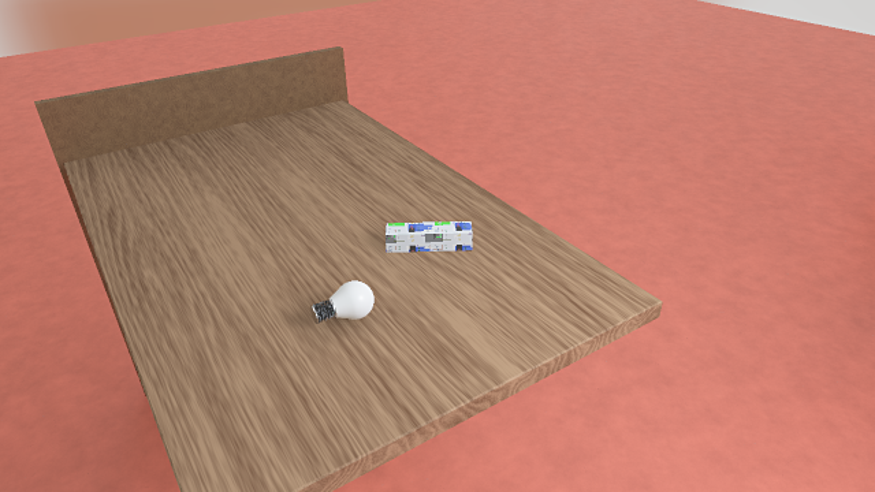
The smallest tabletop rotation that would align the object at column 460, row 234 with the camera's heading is 90°.
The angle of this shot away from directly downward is 57°.
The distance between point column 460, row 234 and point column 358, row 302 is 21.7 cm.
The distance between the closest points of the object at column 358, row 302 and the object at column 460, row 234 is 12.7 cm.
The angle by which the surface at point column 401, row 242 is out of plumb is 0°.
